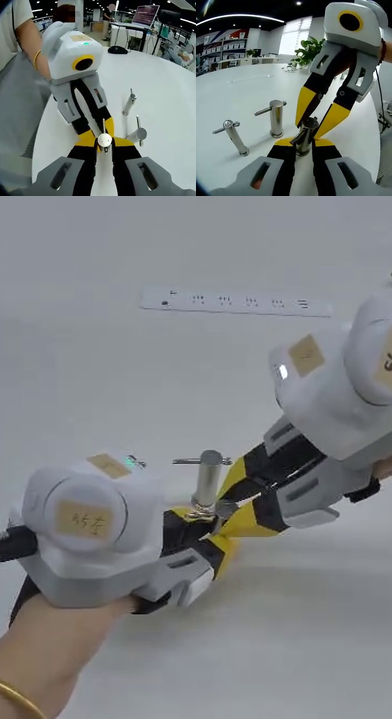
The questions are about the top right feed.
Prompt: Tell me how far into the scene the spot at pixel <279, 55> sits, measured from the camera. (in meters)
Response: 3.876 m.

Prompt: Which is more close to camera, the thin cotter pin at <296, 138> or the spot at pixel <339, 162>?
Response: The spot at pixel <339, 162>.

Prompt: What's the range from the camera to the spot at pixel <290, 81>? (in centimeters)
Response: 44.2 cm.

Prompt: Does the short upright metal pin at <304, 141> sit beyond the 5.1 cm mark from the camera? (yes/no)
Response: Yes.

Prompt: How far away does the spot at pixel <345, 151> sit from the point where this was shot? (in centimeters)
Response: 11.8 cm.

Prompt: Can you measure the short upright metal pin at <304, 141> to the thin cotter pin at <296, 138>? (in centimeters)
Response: 1.8 cm.

